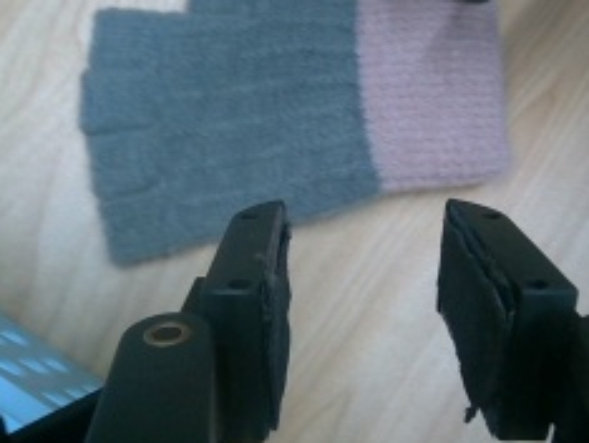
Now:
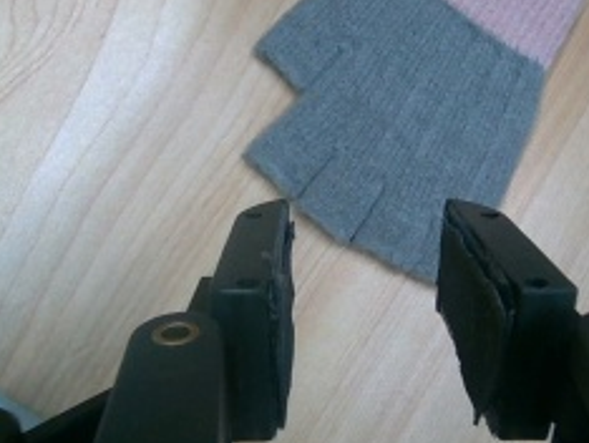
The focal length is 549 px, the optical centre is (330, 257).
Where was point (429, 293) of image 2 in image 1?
hidden
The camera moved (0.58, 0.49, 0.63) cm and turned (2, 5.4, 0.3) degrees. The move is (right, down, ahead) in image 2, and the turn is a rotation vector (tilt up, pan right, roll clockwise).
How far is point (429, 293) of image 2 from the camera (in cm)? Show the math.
Same point in image 1: hidden, so can't triangulate
Estimated depth ≈ 20.3 cm
